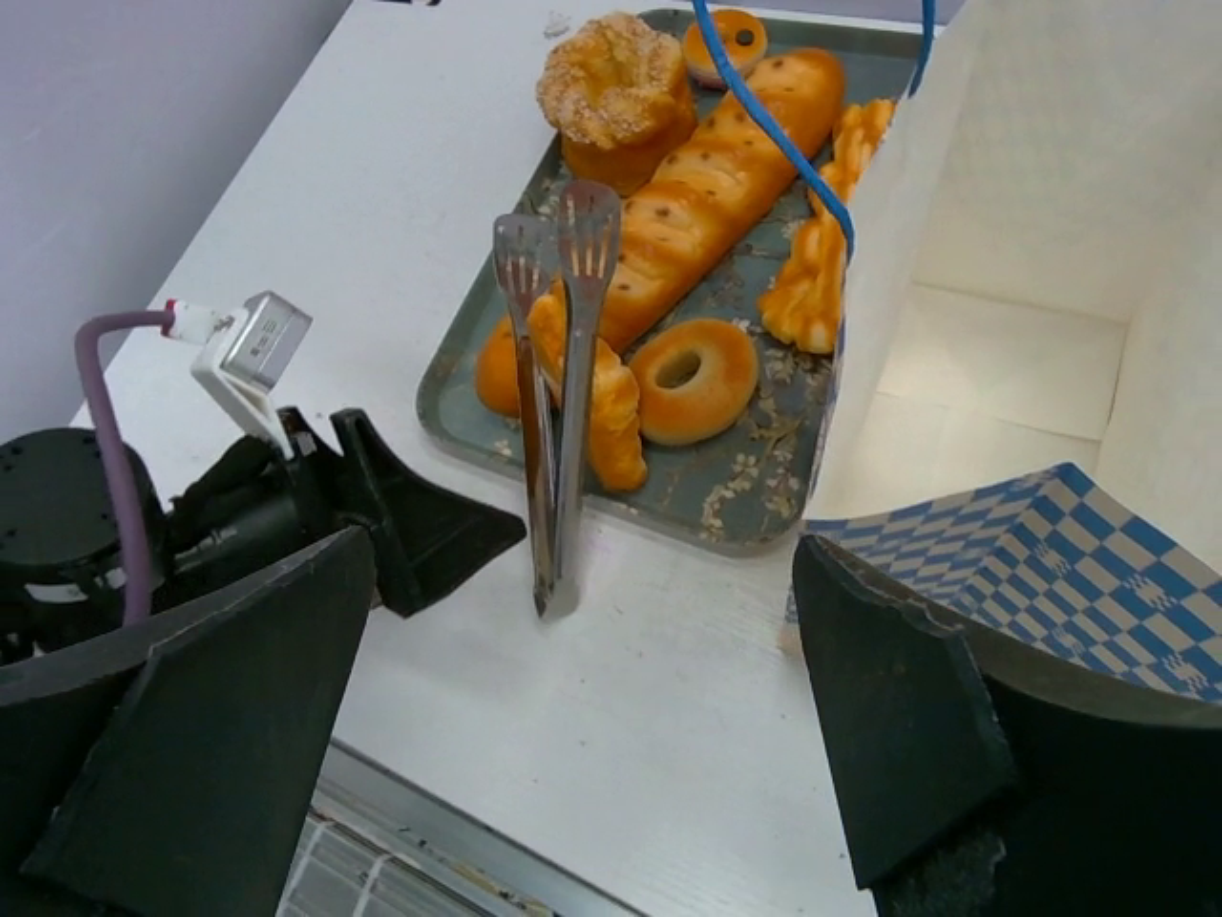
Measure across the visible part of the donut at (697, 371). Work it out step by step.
Physical size ≈ 8.3 cm
Edge pixels: (687, 322), (706, 437)
Size in pixels = √((706 − 687)² + (437 − 322)²) = 117 px
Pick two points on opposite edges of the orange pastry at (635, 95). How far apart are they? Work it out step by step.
Physical size ≈ 10.4 cm
Edge pixels: (557, 131), (685, 74)
Size in pixels = √((685 − 557)² + (131 − 74)²) = 140 px
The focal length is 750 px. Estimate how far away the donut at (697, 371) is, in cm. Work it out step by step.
Distance from the camera = focal length × physical size / size in pixels = 750 × 8.3 / 117 = 53.2 cm
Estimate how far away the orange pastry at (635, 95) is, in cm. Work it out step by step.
Distance from the camera = focal length × physical size / size in pixels = 750 × 10.4 / 140 = 55.7 cm
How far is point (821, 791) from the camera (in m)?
0.43
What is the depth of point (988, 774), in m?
0.07
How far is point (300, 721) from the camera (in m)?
0.12
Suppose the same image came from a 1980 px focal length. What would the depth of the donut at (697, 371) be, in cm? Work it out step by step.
Distance from the camera = focal length × physical size / size in pixels = 1980 × 8.3 / 117 = 140.5 cm
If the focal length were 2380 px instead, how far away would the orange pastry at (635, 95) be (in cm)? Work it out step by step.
Distance from the camera = focal length × physical size / size in pixels = 2380 × 10.4 / 140 = 176.8 cm
